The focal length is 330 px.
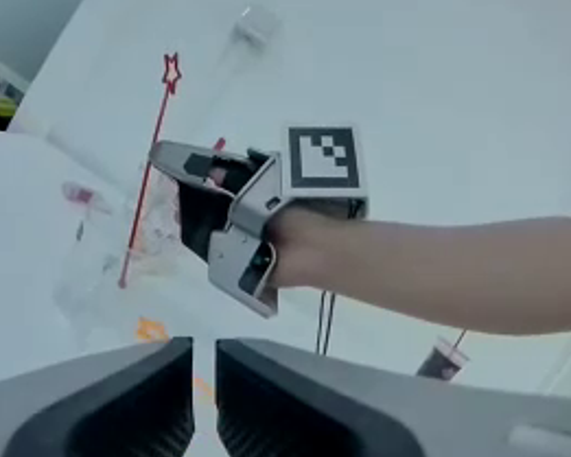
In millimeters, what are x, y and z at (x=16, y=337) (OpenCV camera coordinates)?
(-206, 96, 205)

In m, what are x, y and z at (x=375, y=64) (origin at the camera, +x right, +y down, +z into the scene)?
(0.237, -0.398, 0.770)

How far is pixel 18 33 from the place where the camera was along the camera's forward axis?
74.7 centimetres

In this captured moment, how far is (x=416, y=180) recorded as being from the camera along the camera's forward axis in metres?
0.89

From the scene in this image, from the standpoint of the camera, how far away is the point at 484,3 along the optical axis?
0.80 meters

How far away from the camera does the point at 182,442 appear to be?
103 mm

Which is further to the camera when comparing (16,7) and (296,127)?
(16,7)

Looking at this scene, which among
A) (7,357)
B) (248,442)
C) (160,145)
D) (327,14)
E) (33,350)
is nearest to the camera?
(248,442)

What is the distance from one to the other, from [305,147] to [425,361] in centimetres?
65.5

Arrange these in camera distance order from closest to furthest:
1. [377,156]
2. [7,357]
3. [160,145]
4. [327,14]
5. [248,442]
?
1. [248,442]
2. [7,357]
3. [160,145]
4. [327,14]
5. [377,156]

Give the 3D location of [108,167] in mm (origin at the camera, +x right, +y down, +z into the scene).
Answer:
(-399, -134, 668)

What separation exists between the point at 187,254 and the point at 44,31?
3.003 feet

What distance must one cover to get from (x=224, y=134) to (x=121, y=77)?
27.1 centimetres

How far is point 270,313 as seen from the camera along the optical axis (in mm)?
267

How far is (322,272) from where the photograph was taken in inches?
10.04

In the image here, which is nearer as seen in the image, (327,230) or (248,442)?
(248,442)

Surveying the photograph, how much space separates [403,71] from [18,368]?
935 millimetres

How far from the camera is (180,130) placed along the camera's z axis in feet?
2.28

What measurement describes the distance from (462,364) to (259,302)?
0.63 meters

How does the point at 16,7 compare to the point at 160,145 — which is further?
the point at 16,7

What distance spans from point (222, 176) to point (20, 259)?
0.766 feet

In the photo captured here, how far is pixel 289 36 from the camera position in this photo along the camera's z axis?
698 millimetres

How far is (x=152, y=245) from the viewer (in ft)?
1.40
